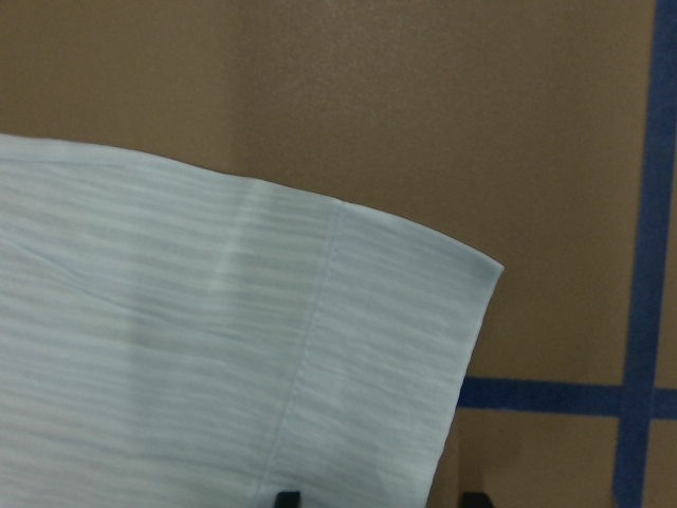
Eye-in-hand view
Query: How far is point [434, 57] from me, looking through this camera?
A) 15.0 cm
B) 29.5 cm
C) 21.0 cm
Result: A
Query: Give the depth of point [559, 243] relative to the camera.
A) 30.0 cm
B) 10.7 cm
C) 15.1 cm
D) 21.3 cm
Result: C
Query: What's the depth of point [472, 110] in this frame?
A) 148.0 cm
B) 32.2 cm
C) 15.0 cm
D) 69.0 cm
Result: C
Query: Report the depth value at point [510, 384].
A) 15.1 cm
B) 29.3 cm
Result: A
